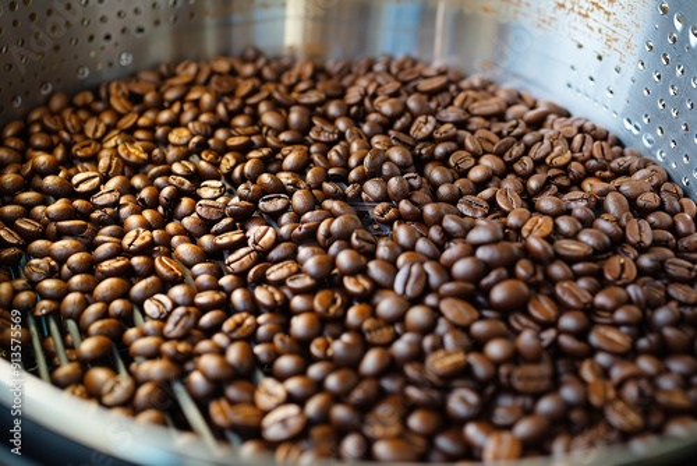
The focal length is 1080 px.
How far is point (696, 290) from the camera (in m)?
0.297
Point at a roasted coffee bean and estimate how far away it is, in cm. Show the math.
Position in the image: (283, 423)
Opposite edges: (262, 433), (303, 415)
Span in the image = √((303 − 262)² + (433 − 415)²) = 45 px
Real span ≈ 1.1 cm
Depth = focal length × real span / span in the image = 1080 × 1.1 / 45 = 26.4 cm
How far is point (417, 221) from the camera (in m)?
0.326
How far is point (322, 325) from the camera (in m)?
0.296
